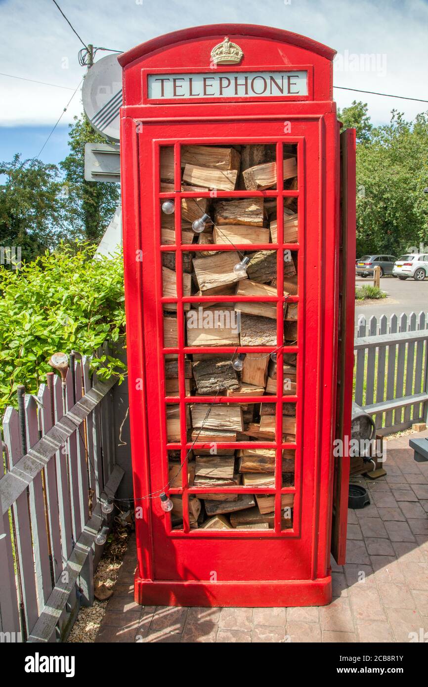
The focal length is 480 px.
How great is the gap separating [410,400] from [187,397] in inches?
163

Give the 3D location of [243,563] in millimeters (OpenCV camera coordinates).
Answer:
(185, 1379, 3014)

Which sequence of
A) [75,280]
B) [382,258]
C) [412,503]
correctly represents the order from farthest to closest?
[382,258]
[412,503]
[75,280]

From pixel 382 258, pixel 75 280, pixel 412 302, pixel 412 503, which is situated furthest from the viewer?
pixel 382 258

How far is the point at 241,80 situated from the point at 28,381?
2178 millimetres

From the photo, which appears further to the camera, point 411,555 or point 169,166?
point 411,555

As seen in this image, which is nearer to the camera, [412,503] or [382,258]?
[412,503]

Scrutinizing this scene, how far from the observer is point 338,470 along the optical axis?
3152 mm

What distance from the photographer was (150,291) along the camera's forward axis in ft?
8.96

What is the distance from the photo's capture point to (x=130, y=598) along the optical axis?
10.3 feet

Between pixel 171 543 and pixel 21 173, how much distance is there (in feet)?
59.9

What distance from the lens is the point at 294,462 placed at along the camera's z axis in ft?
9.66

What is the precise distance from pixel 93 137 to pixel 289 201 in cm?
2408

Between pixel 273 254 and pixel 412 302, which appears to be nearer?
pixel 273 254

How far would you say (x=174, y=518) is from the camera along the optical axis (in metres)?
3.06

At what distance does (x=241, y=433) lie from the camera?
9.64ft

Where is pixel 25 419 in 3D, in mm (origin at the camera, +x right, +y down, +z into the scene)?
(-850, 343, 2170)

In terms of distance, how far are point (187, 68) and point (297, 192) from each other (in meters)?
0.89

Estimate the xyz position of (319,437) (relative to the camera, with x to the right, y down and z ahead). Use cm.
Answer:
(64, 56, 289)

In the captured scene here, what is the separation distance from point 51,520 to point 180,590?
1037mm

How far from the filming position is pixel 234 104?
2.61 metres

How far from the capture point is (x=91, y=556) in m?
3.10

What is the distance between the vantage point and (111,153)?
551cm
